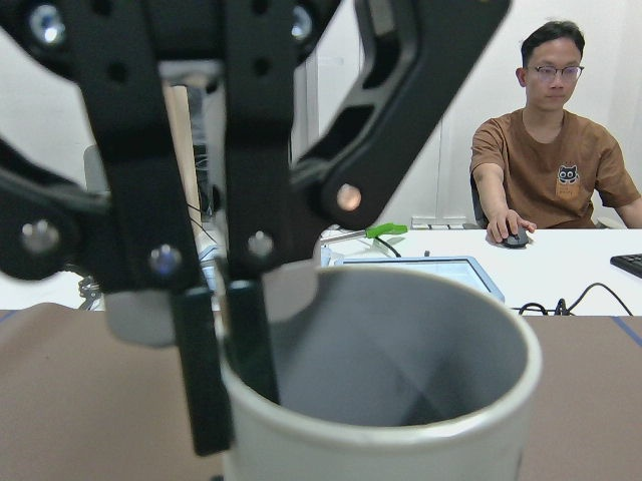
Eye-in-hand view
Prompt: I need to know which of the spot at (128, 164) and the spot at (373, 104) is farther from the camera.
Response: the spot at (373, 104)

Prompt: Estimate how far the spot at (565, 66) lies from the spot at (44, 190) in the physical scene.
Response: 1600 millimetres

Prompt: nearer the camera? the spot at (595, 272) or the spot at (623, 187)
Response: the spot at (595, 272)

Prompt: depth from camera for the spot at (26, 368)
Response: 511 millimetres

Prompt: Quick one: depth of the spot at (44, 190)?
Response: 85 millimetres

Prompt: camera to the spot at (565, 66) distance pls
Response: 1387 millimetres

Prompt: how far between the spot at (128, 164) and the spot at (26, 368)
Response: 543 millimetres

